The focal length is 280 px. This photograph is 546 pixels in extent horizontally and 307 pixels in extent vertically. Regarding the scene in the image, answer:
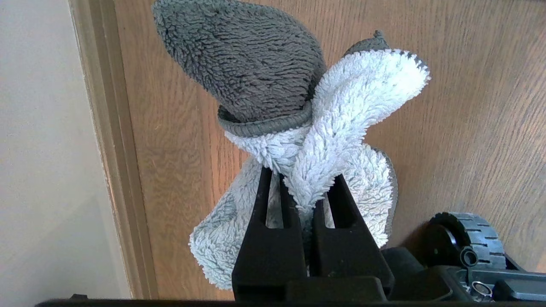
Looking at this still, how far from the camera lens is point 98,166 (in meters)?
0.41

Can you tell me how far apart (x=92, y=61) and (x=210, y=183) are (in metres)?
0.27

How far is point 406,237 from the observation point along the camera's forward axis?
568 millimetres

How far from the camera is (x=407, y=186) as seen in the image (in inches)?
20.52

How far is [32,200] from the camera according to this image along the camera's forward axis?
12.14 inches

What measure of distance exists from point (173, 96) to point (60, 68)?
155 millimetres

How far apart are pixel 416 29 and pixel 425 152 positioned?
206 mm

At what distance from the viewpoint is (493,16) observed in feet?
1.31

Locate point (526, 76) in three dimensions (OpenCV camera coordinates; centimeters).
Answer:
(39.8, -12.9, 43.4)

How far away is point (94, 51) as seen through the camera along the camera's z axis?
0.37 meters

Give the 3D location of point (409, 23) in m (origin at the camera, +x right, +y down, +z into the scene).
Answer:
(0.201, -0.200, 0.406)

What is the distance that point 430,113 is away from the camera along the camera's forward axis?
463 millimetres

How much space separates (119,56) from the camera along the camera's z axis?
0.42m

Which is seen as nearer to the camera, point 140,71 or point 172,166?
point 140,71

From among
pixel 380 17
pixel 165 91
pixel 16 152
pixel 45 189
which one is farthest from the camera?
pixel 165 91

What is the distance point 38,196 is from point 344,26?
0.45 metres

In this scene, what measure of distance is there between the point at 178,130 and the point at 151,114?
0.163ft

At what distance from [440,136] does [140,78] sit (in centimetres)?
50.9

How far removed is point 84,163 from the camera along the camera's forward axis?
38.6 cm

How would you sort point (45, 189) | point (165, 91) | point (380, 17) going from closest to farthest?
point (45, 189) < point (380, 17) < point (165, 91)

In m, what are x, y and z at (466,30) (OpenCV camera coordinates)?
(0.287, -0.190, 0.408)

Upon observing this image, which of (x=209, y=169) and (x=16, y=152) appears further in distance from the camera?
(x=209, y=169)

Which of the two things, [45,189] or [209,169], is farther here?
[209,169]
